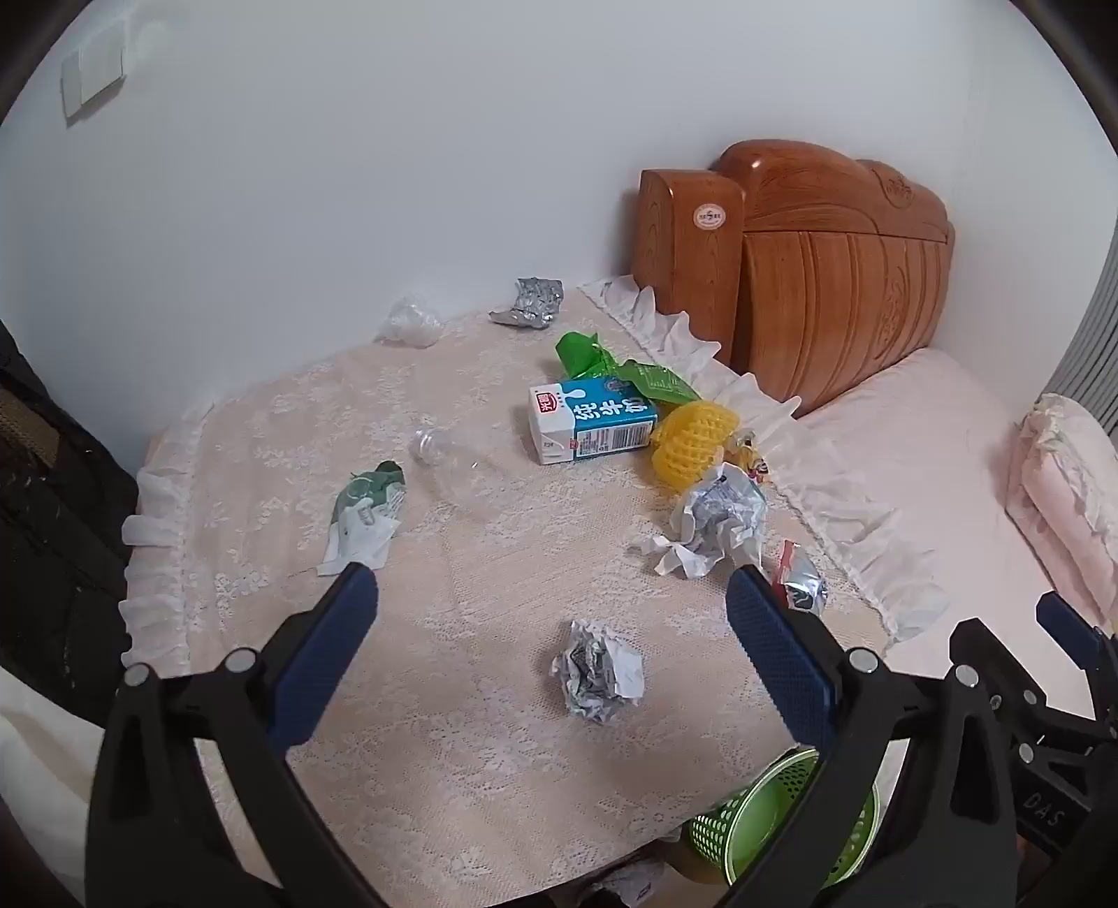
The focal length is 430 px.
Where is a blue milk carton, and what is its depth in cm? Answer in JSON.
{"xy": [584, 418], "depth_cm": 36.7}
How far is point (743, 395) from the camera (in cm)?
43.9
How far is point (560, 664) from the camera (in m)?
0.247
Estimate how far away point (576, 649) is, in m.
0.245
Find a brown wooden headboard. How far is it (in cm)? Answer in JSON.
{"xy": [801, 256], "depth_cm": 57.5}
